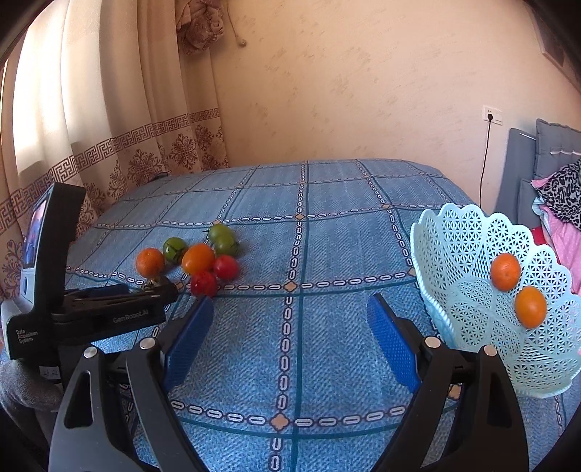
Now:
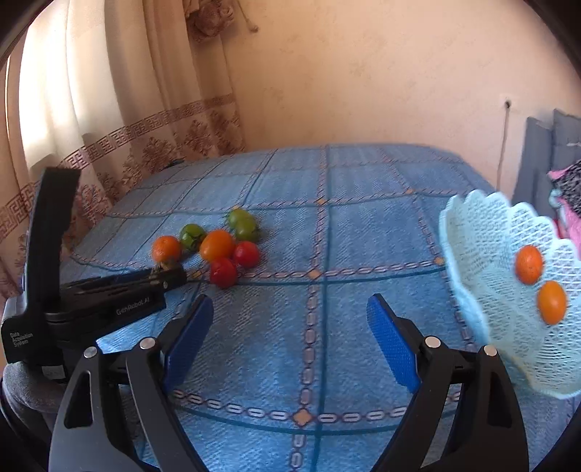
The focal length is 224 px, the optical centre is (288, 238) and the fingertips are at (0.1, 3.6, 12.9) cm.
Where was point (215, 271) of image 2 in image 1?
[196, 283]
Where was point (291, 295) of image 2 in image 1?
[268, 306]
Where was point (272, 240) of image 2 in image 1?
[251, 254]
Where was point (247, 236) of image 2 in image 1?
[226, 250]
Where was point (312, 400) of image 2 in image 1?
[288, 405]
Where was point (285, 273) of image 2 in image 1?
[263, 285]
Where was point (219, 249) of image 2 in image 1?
[200, 262]
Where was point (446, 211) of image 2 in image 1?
[416, 224]
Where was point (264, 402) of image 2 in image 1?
[242, 408]
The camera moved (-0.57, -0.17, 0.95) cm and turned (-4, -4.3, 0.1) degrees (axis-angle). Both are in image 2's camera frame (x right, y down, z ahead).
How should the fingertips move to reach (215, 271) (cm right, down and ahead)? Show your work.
Same point in image 1: (196, 283)
Lens distortion: small
Corrected for the turn = (196, 283) rotated by (4, 4.3, -0.1) degrees = (216, 266)
Parallax in y = 266 - 271 = -5 px, too small to triangulate
Depth ≈ 20.3 cm
Right of the camera ≈ -6.9 cm
Down from the camera ≈ 3.1 cm
From the fingertips = (right, down, depth) - fingertips = (-6.9, 3.1, 20.3) - (0.1, 3.6, 12.9) = (-7.0, -0.5, 7.4) cm
Is that point where the fingertips would close? no
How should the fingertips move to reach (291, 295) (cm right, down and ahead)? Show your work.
Same point in image 1: (268, 306)
Lens distortion: small
Corrected for the turn = (268, 306) rotated by (4, 4.3, -0.1) degrees = (285, 289)
Parallax in x = 285 - 291 = -6 px, too small to triangulate
Depth ≈ 19.3 cm
Right of the camera = (x - centre x) * depth / focal length = (291 - 288) * 19.3 / 224 = 0.3 cm
Down from the camera = (y - centre y) * depth / focal length = (295 - 238) * 19.3 / 224 = 4.9 cm
From the fingertips = (right, down, depth) - fingertips = (0.3, 4.9, 19.3) - (0.1, 3.6, 12.9) = (0.2, 1.3, 6.4) cm
Is that point where the fingertips would close? no
